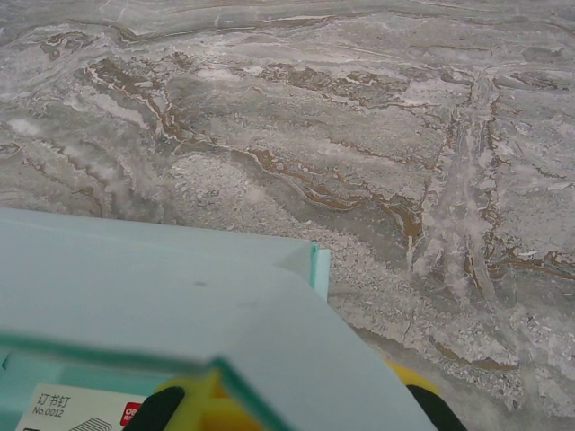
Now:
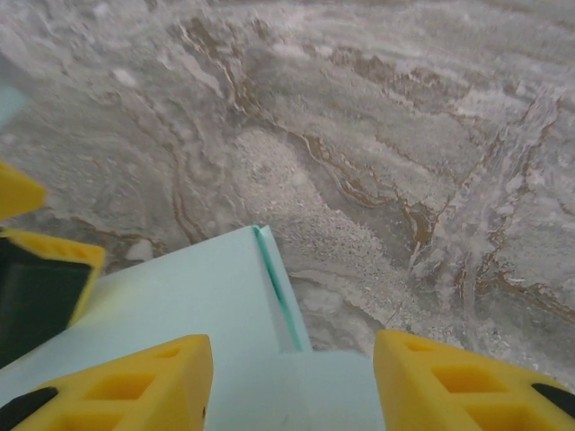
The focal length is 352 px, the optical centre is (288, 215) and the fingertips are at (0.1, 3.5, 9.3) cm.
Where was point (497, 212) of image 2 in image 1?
[480, 188]
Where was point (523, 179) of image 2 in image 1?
[492, 152]
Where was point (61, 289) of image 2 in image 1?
out of view
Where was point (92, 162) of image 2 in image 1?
out of view
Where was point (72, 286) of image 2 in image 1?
out of view
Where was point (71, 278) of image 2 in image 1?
out of view
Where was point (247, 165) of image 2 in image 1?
[189, 193]
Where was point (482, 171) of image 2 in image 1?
[449, 152]
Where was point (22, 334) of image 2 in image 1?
out of view
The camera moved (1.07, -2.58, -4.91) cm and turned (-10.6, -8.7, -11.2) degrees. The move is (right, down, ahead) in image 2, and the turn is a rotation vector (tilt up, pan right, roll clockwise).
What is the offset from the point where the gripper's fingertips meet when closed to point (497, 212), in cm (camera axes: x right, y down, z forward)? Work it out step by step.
In image 1: (480, 188)
Lens distortion: small
Corrected for the turn = (480, 188) rotated by (10.6, 8.7, 11.2) degrees = (570, 164)
Parallax in x = 570 - 497 = 73 px
Pixels from centre = 570 - 288 = 282 px
Depth = (focal length * move right - pixels from centre * move ahead) / parallax = (352 * 1.07 - 282 * (-4.91)) / 73 = (376.64 - (-1384.62)) / 73 = 1761.26 / 73 = 24.1 cm
Right of the camera = (x - centre x) * depth / focal length = (497 - 288) * 24.1 / 352 = 14.3 cm
Down from the camera = (y - centre y) * depth / focal length = (212 - 215) * 24.1 / 352 = -0.2 cm
Offset = (right, down, depth) - fingertips = (14.3, -0.2, 24.1) - (0.1, 3.5, 9.3) = (14.2, -3.7, 14.8) cm
Between the fingers? no
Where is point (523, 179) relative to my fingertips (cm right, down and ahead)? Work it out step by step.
In image 1: (492, 152)
Lens distortion: small
Corrected for the turn = (492, 152) rotated by (10.6, 8.7, 11.2) degrees = (600, 125)
Parallax in x = 600 - 523 = 77 px
Pixels from centre = 600 - 288 = 312 px
Depth = (focal length * move right - pixels from centre * move ahead) / parallax = (352 * 1.07 - 312 * (-4.91)) / 77 = (376.64 - (-1531.92)) / 77 = 1908.56 / 77 = 24.8 cm
Right of the camera: about 16.7 cm
Down from the camera: about -2.6 cm
Offset = (right, down, depth) - fingertips = (16.7, -2.6, 24.8) - (0.1, 3.5, 9.3) = (16.6, -6.1, 15.5) cm
Between the fingers? no
